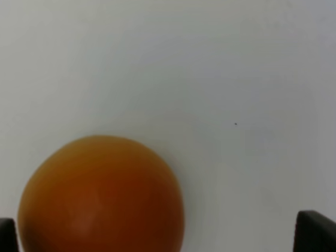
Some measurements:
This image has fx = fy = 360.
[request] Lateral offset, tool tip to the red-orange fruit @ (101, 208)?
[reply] left by 1.8 cm
